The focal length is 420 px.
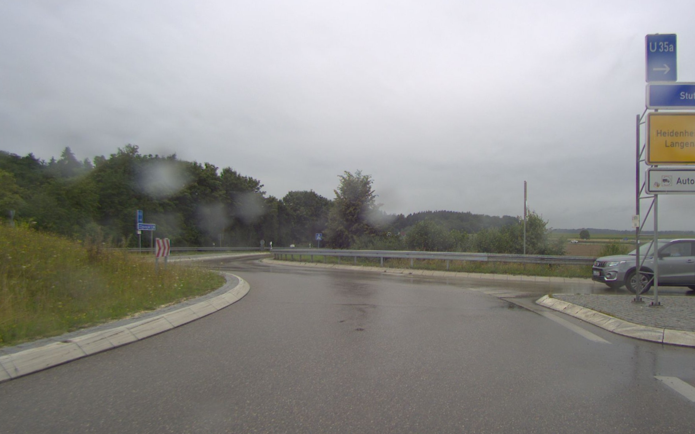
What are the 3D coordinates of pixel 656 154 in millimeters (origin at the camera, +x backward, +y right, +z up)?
(-8036, 6180, 1197)

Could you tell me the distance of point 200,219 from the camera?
213 ft

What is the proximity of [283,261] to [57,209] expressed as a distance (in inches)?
1123

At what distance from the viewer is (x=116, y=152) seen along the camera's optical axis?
50917 millimetres

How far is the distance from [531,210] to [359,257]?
1048cm

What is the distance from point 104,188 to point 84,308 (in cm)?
4545

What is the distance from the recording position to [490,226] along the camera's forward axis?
21147mm

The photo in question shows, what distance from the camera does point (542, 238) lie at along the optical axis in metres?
20.2

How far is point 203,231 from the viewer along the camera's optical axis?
202 ft

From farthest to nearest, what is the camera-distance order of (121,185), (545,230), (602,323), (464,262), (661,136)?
(121,185) → (545,230) → (464,262) → (661,136) → (602,323)

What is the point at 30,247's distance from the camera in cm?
987

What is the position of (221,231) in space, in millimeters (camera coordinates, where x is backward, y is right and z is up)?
(-60268, -17965, -2060)

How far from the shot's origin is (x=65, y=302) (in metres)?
7.42

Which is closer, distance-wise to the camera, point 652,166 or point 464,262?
point 652,166

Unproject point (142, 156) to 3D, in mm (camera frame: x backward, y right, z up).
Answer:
(-52960, -25185, 7105)

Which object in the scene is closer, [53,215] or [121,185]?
[53,215]

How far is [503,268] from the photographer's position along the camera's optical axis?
16.9 metres

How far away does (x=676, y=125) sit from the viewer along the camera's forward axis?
7.99m

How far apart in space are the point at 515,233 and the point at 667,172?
13500mm

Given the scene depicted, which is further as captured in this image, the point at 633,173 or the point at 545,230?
the point at 545,230

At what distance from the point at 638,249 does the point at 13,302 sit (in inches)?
443

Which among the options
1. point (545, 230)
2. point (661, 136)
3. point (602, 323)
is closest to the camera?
point (602, 323)

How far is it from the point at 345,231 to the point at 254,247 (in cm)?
4057
